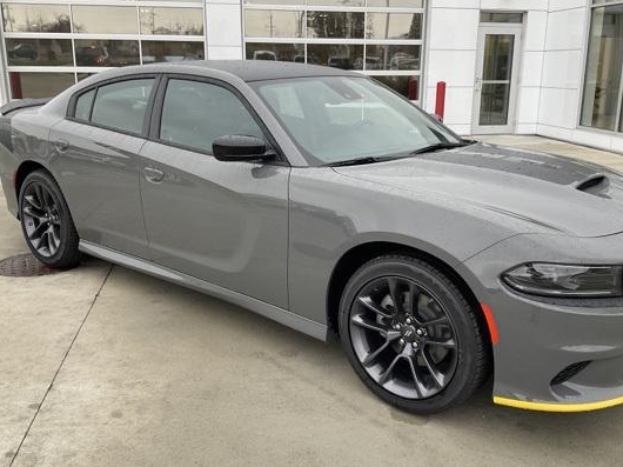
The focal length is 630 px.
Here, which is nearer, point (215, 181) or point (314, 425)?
point (314, 425)

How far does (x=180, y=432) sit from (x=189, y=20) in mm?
11398

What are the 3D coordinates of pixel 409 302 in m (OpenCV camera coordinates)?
(0.45, 0.32, 2.88)

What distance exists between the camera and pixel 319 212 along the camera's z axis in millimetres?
3123

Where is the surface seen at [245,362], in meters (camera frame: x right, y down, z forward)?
(-0.37, 0.72, 3.54)

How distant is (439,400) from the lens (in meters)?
2.85

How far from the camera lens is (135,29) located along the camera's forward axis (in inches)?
506

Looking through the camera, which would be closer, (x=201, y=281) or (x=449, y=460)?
(x=449, y=460)

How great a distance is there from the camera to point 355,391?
3.23m

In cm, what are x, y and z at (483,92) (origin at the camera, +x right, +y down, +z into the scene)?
(386, -316, 1410)

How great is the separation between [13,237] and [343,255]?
13.7 ft

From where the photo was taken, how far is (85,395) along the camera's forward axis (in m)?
3.21

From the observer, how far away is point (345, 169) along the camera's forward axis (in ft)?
10.6

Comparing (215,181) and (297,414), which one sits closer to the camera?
(297,414)

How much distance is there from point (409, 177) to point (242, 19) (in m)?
10.7

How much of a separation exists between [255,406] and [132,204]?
1.72 m

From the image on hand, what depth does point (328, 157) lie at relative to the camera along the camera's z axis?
3.38m

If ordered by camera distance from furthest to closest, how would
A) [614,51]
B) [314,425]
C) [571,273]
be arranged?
[614,51]
[314,425]
[571,273]

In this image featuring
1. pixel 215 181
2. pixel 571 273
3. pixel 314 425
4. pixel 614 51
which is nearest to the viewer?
pixel 571 273

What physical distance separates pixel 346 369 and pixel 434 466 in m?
0.93

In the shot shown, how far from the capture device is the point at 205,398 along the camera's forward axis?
3.18m

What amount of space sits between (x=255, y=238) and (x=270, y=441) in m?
1.10

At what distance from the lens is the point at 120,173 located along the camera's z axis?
13.7 feet
